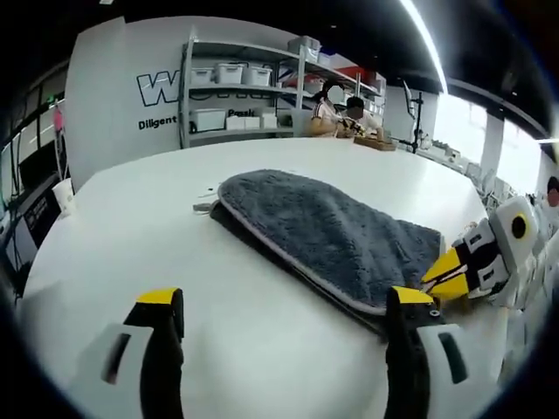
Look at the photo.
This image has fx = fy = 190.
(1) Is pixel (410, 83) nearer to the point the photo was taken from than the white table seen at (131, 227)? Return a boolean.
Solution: False
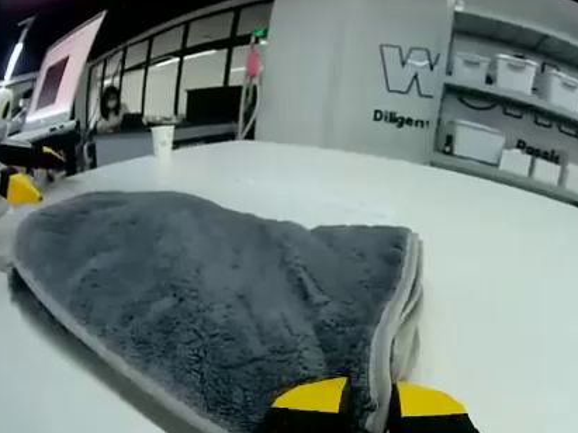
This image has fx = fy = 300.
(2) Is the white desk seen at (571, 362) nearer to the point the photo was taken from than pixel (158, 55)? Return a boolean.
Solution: True
